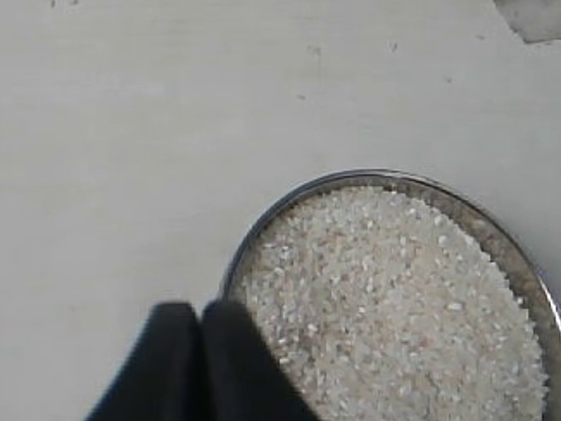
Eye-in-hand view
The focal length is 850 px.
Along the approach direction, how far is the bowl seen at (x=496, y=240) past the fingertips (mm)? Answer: 215
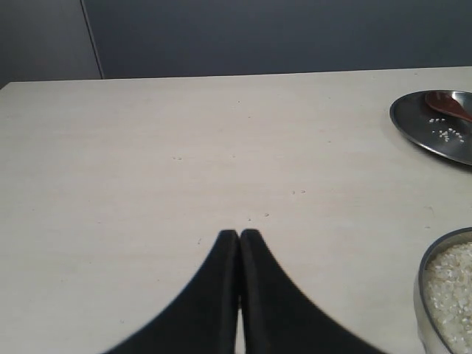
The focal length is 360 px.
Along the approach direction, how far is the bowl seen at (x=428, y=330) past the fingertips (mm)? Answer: 59
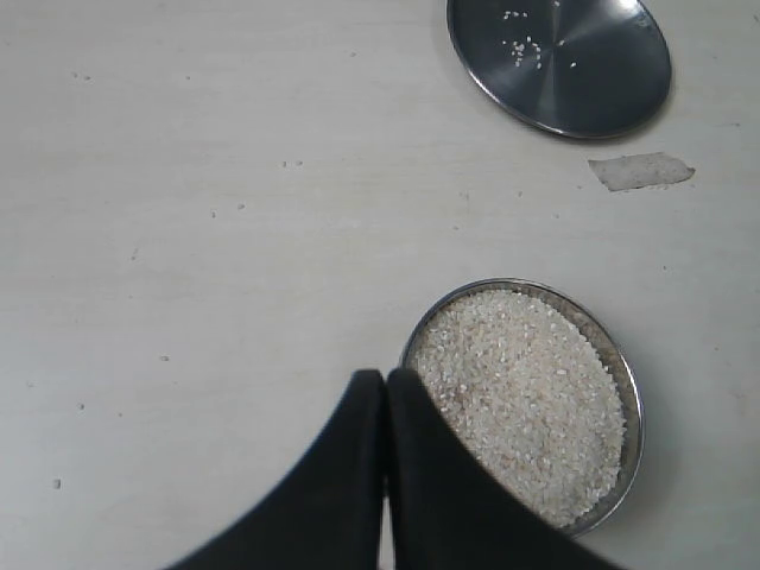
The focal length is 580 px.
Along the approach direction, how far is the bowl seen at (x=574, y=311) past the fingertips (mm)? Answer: 219
